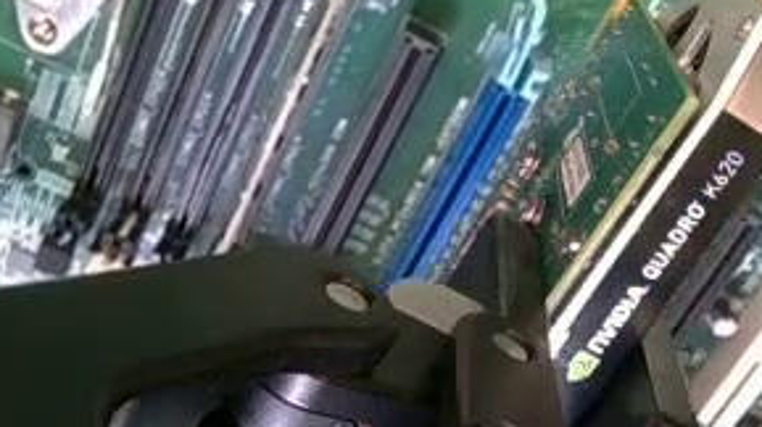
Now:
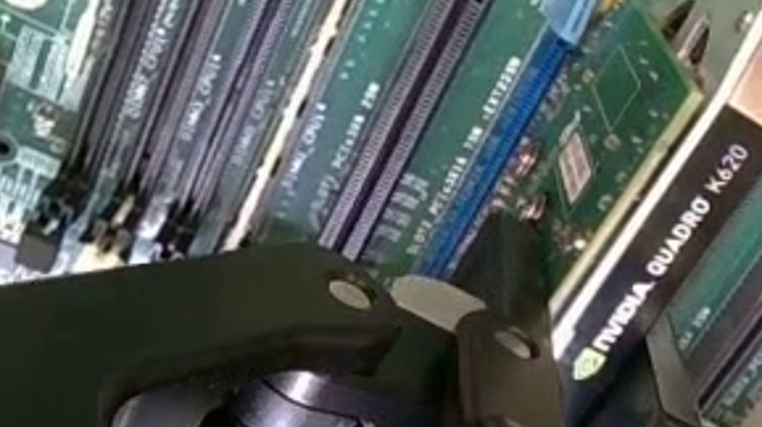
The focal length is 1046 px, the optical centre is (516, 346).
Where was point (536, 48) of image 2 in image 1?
[481, 90]
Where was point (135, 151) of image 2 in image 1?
[138, 175]
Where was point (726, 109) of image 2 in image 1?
moved
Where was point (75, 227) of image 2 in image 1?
[85, 239]
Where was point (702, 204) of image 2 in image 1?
moved
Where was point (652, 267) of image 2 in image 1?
moved
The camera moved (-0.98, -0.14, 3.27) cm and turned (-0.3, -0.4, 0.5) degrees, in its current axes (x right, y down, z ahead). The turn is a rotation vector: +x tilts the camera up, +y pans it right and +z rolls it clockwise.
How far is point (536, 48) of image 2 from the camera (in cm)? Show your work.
Match in image 1: (481, 90)
Lens distortion: small
With the camera's turn undone = (481, 90) rotated by (0.3, 0.4, -0.5) degrees = (486, 85)
Parallax in x = 486 - 536 = -50 px
Pixels from centre = 486 - 516 = -30 px
Depth = (focal length * move right - pixels from centre * move ahead) / parallax = (1046 * (-0.98) - (-30) * 3.27) / (-50) = (-1025.08 - (-98.1)) / (-50) = -926.98 / (-50) = 18.5 cm
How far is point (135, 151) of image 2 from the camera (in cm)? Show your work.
Match in image 1: (138, 175)
Lens distortion: small
With the camera's turn undone = (138, 175) rotated by (0.3, 0.4, -0.5) degrees = (144, 173)
Parallax in y = 173 - 151 = 22 px
Pixels from centre = 173 - 346 = -173 px
Depth = (focal length * move down - pixels from centre * move ahead) / parallax = (1046 * (-0.14) - (-173) * 3.27) / 22 = (-146.44 - (-565.71)) / 22 = 419.27 / 22 = 19.1 cm
